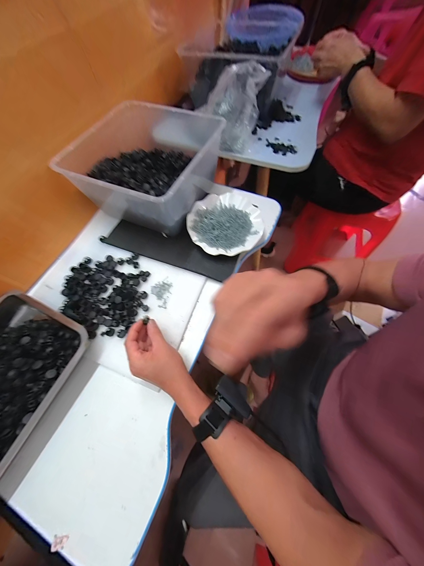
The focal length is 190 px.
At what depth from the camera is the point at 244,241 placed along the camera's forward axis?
453 millimetres

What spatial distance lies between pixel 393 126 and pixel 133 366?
782 mm

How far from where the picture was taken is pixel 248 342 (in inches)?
5.51

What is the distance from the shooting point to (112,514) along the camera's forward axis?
0.970ft

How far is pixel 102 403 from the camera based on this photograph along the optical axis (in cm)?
35.8

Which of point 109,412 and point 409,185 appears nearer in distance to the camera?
point 109,412

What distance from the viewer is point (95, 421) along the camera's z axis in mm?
347

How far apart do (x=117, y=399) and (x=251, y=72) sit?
0.768 metres

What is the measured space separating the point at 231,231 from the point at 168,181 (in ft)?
0.729

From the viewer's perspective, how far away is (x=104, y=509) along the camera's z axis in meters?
0.299

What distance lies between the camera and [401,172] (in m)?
0.555

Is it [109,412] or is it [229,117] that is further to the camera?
[229,117]

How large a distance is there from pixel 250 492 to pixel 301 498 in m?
0.063

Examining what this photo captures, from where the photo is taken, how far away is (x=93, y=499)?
305 mm

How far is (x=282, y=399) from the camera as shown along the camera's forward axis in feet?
1.510

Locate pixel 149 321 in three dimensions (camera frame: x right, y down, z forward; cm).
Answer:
(-11.7, 7.1, 35.2)

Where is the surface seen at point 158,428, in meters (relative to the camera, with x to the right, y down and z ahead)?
(-0.097, 0.261, 0.339)

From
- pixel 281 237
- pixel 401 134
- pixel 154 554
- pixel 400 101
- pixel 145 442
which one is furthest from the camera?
pixel 281 237

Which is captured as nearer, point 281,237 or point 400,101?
point 400,101

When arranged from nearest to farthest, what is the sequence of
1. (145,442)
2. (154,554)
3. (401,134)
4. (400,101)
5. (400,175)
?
(145,442) < (400,101) < (401,134) < (400,175) < (154,554)

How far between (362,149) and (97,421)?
3.059ft

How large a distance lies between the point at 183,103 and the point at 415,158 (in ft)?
2.457

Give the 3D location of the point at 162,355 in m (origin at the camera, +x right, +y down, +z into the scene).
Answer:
(-0.084, 0.124, 0.323)
